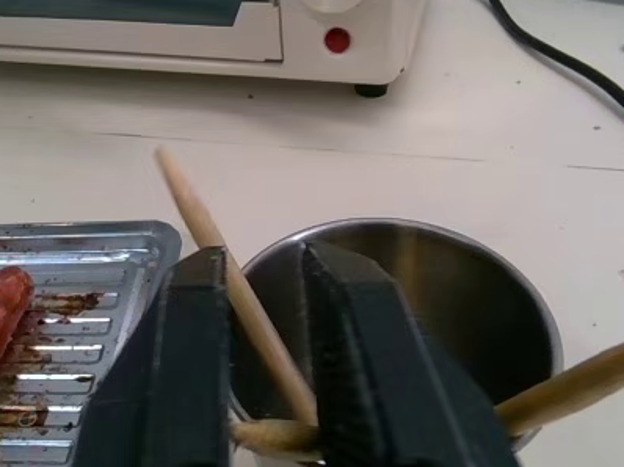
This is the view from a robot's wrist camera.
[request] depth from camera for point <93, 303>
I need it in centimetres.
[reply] I'd say 24.1 cm.
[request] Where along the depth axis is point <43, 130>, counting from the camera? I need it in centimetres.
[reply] Depth: 36.0 cm.
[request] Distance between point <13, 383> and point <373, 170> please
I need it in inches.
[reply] It comes to 7.5 in.
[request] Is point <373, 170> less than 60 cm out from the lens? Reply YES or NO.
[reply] YES
